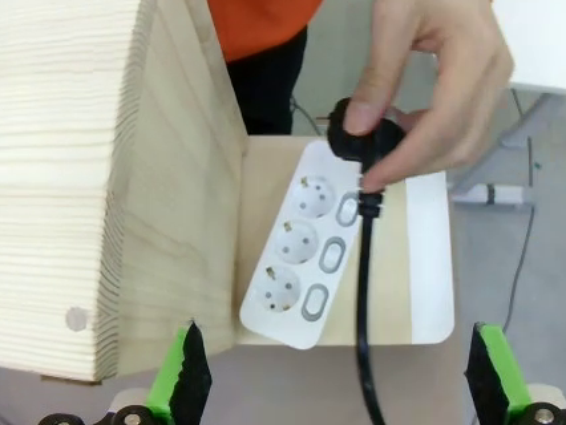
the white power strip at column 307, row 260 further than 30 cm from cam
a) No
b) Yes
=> b)
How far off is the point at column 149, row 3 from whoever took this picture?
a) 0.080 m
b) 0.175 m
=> b)
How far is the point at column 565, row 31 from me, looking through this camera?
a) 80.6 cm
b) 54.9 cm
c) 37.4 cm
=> b)
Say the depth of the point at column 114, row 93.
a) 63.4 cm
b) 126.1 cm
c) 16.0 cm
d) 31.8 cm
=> c)
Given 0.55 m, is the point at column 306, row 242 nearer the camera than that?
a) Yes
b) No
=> a)
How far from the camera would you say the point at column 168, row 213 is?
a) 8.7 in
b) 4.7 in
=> a)
